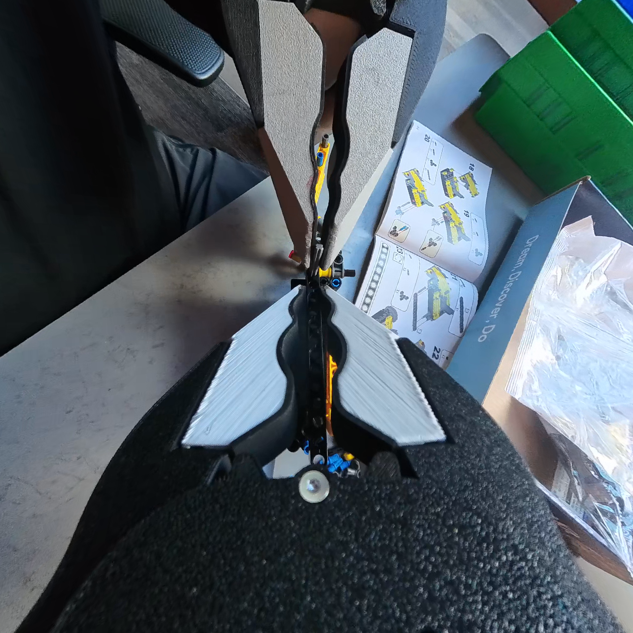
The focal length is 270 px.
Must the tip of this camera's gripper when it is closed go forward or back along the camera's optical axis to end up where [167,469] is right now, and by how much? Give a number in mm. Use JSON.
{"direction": "back", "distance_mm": 95}

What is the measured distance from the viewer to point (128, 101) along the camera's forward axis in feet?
0.684

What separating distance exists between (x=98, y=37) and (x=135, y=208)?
9.8 centimetres

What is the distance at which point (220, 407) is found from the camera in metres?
0.071

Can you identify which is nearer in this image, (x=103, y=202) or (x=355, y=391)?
(x=355, y=391)

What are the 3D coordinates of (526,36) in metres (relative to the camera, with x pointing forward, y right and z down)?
(2.044, 1.615, -2.158)

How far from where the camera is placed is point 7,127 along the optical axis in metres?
0.131

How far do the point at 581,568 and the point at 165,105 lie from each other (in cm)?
151.6

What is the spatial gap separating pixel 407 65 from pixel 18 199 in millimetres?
206

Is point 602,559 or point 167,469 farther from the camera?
point 602,559

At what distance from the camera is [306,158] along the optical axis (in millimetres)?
117

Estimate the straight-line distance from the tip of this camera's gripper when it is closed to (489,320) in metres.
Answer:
0.192

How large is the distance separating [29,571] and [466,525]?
0.247 meters

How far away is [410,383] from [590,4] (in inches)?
24.83

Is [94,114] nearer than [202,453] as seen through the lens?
No

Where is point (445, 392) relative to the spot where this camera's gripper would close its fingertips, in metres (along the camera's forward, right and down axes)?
(-0.076, 0.038, 0.036)

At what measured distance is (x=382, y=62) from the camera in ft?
0.365

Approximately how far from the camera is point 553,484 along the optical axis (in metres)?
0.265

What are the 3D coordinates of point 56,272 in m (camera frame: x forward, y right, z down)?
(0.174, -0.170, -0.029)

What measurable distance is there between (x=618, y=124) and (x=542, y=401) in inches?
13.02

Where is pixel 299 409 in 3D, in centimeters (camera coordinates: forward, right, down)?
(12.7, -0.8, 4.4)

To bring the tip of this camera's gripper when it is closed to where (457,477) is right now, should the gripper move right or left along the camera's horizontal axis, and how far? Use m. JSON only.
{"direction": "right", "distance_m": 0.031}

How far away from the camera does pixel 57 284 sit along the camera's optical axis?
177 mm

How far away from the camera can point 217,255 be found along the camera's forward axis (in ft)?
0.755

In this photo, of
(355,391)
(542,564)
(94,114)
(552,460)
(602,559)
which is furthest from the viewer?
(552,460)

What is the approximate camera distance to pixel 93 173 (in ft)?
0.574

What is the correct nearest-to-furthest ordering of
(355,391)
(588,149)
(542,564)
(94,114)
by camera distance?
(542,564), (355,391), (94,114), (588,149)
